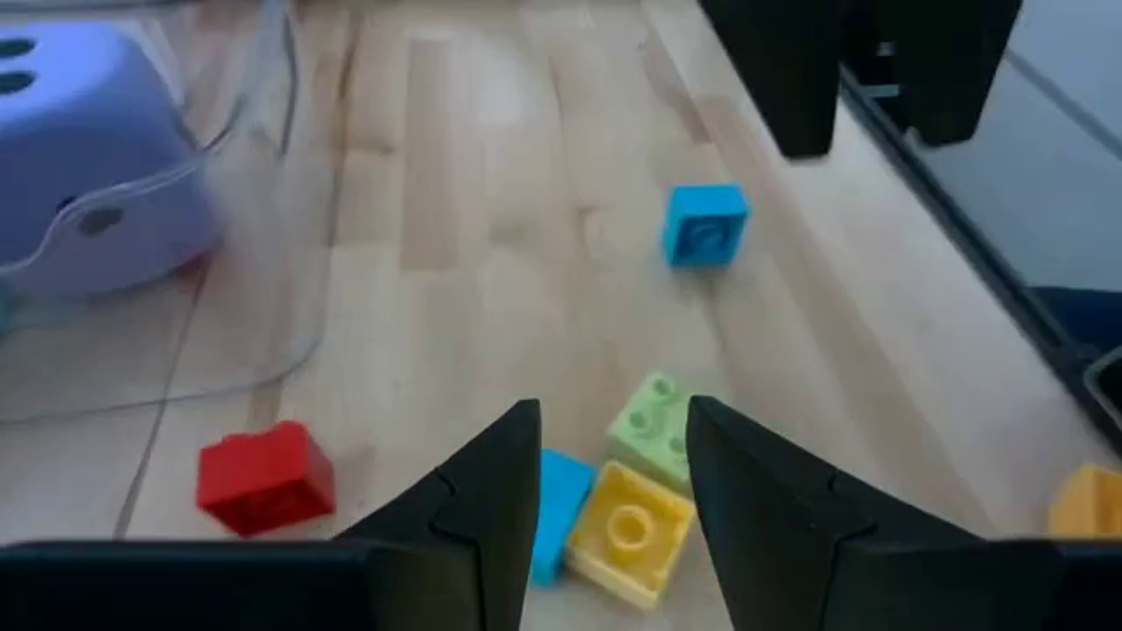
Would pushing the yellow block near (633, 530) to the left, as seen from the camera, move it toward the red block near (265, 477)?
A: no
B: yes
B: yes
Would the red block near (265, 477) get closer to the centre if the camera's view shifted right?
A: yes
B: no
B: no
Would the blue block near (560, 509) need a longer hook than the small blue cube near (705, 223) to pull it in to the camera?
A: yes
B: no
B: no
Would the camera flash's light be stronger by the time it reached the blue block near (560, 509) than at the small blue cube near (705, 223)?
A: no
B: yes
B: yes
